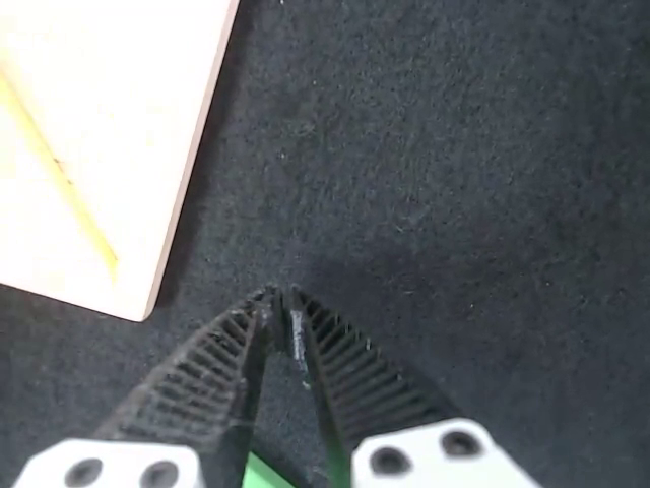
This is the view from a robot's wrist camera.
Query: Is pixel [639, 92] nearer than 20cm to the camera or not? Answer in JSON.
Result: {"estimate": true}
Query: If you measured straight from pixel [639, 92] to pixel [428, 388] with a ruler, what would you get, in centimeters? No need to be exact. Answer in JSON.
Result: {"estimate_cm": 10}
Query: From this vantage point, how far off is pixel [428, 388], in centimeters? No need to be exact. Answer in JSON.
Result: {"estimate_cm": 9}
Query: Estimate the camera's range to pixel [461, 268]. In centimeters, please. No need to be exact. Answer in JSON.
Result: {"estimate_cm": 14}
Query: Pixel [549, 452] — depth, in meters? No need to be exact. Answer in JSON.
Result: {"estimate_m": 0.15}
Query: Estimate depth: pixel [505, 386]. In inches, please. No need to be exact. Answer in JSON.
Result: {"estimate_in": 6}
